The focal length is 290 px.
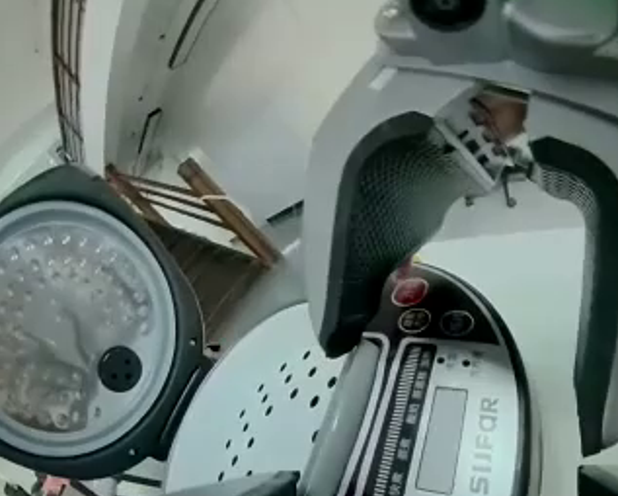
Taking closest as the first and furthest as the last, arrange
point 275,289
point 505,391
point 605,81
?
point 605,81, point 505,391, point 275,289

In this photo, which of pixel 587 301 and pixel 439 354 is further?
pixel 439 354

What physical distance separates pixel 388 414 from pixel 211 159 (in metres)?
5.218

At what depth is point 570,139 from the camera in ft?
0.222

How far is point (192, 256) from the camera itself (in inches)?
155.47

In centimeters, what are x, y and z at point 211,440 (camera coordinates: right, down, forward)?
(-11.1, 17.9, 26.8)

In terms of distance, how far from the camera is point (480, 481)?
0.061 meters

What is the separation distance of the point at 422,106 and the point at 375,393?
4.39 inches

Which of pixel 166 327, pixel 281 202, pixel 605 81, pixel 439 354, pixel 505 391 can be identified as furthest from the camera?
pixel 281 202

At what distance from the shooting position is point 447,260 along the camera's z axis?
0.485 m

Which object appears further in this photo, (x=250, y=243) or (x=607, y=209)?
(x=250, y=243)

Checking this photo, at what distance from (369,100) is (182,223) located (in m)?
4.429

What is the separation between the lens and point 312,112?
10.456 feet

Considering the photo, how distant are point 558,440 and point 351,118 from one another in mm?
295

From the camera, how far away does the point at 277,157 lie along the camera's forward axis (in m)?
3.992

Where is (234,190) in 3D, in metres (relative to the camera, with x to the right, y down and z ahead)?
(-1.196, -0.926, 5.151)

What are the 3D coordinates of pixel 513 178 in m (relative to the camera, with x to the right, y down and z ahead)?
(1.457, -0.615, 1.888)

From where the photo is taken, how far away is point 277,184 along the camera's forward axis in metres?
4.393

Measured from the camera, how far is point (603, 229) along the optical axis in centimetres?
6.1

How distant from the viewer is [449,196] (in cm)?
13.7

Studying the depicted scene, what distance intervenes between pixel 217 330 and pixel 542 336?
10.427ft

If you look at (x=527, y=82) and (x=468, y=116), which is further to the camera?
(x=468, y=116)

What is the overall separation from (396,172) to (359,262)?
41 millimetres
